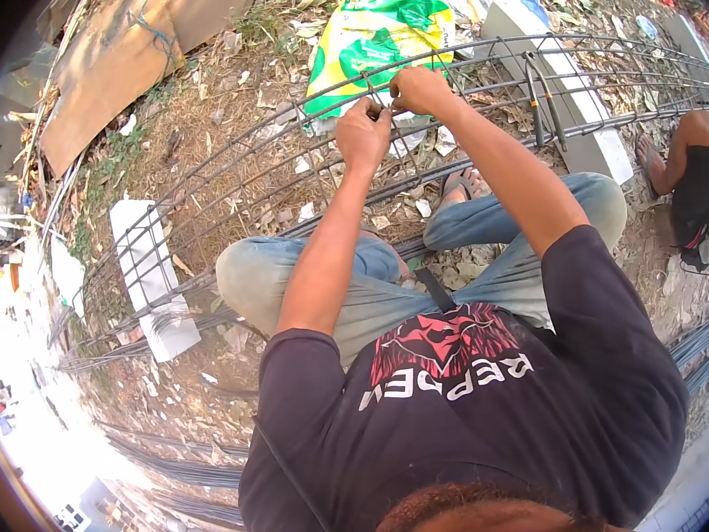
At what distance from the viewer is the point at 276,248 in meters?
0.399

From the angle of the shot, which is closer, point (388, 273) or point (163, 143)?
point (388, 273)

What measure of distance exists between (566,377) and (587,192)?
32.6 cm

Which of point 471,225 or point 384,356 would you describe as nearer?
point 384,356

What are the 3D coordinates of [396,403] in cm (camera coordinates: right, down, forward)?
(3.4, 12.0, 21.4)

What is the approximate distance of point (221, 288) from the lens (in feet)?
1.240

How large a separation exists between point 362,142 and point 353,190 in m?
0.073

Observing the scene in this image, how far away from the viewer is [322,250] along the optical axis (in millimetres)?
357

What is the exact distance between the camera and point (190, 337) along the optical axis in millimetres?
821

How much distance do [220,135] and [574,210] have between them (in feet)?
3.115

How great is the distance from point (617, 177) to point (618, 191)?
291 millimetres

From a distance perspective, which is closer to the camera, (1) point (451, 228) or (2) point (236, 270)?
(2) point (236, 270)

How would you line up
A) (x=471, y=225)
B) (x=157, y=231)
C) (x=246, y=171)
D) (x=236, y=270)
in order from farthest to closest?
1. (x=157, y=231)
2. (x=246, y=171)
3. (x=471, y=225)
4. (x=236, y=270)

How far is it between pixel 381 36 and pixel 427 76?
0.467 meters

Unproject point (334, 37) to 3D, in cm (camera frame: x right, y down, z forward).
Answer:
(-7.5, -67.8, 60.1)

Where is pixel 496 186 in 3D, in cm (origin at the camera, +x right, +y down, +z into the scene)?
(17.4, -9.9, 29.5)

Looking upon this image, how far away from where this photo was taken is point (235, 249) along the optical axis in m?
0.369

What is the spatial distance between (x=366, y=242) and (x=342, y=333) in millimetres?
270

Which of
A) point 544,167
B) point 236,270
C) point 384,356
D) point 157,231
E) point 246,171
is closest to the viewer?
point 544,167

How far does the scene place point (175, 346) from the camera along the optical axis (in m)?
0.767

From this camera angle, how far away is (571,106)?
411 millimetres

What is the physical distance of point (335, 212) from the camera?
37.2 centimetres

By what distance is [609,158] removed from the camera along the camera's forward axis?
407mm
